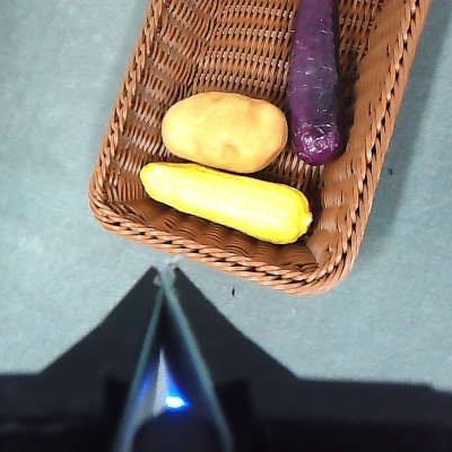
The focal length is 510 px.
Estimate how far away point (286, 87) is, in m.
0.406
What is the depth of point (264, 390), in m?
0.057
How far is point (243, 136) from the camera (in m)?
0.345
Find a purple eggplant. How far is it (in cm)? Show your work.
Location: (313, 101)
Endpoints: (292, 54), (336, 52)
Apparent span = √((336 − 292)² + (54 − 52)²) = 44 px
Physical span ≈ 3.0 cm
Distance = focal length × physical span ÷ apparent span = 510 × 3.0 ÷ 44 = 34.8 cm
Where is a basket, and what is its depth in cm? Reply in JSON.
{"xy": [220, 14], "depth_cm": 43.6}
